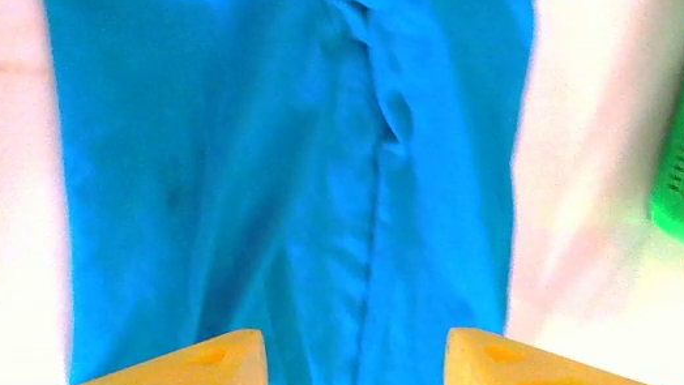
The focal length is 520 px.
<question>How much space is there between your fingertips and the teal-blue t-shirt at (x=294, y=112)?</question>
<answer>about 4.8 inches</answer>
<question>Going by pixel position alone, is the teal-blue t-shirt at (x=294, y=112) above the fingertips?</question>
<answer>yes</answer>
